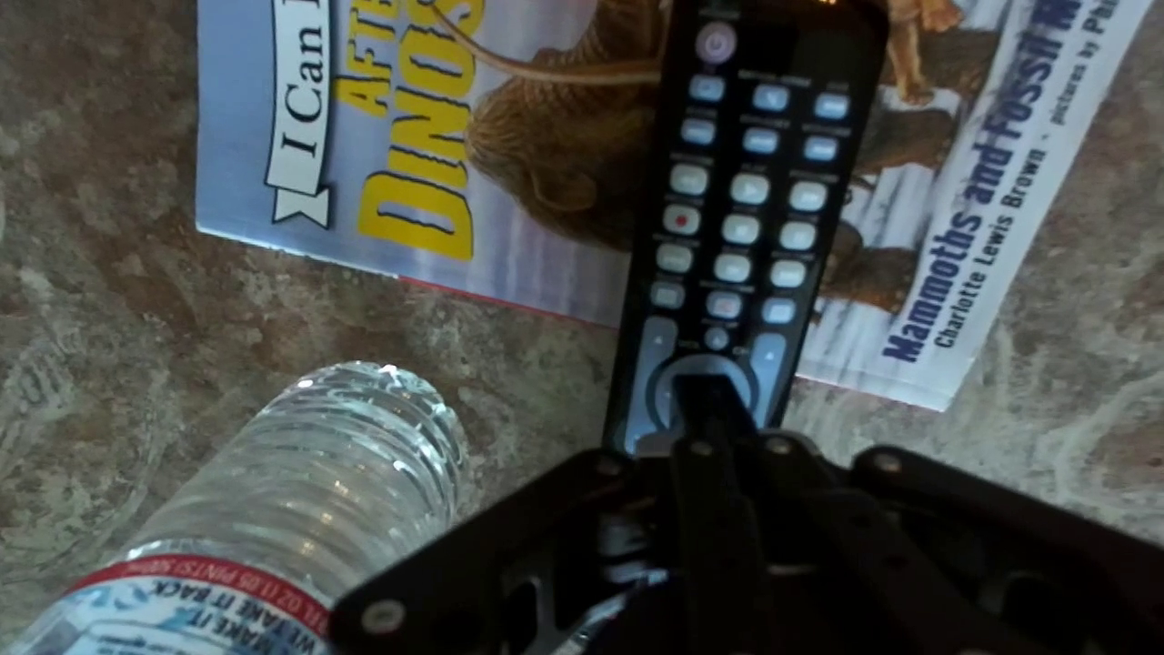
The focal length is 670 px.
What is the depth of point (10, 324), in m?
0.218
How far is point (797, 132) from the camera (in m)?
0.150
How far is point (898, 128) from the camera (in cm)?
17.6
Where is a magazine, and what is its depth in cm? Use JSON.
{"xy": [410, 160], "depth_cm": 18.8}
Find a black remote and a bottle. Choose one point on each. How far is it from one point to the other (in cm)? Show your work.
Black remote: pixel (774, 62), depth ~ 14.6 cm
Bottle: pixel (321, 497), depth ~ 15.0 cm
Offset across the image ~ 13.9 cm
Depth offset = 15.0 - 14.6 = 0.4 cm
Straight-line distance = sqrt(offset across the image**2 + depth offset**2) = sqrt(13.9**2 + 0.4**2) = 13.9 cm
